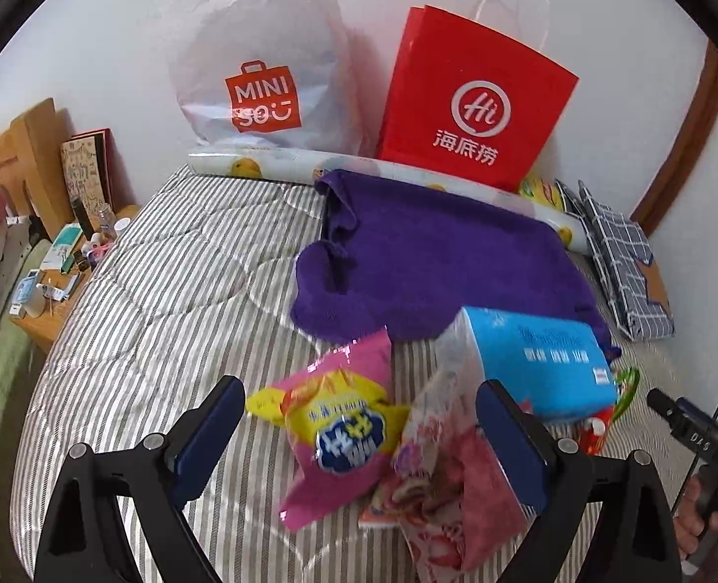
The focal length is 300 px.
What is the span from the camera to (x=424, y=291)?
284 mm

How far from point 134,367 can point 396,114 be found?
40.7 cm

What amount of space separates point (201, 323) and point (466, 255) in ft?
0.94

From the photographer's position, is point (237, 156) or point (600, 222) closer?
point (237, 156)

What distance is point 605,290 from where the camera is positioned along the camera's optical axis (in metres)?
0.37

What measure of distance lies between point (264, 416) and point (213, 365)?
6.3cm

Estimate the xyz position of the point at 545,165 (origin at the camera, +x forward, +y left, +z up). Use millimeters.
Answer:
(483, -375, 255)

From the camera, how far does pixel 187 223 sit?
0.944 ft

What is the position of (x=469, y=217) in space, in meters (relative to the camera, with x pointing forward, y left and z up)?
(0.379, -0.149, 0.100)

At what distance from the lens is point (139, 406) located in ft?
0.53

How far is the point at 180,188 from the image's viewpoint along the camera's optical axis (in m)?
0.33

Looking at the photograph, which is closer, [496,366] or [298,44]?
[496,366]

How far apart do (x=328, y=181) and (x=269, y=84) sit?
14.7 centimetres

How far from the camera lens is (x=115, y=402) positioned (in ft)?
0.51

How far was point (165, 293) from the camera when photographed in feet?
0.74

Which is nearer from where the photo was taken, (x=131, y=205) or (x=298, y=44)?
(x=298, y=44)

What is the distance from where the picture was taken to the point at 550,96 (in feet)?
0.92
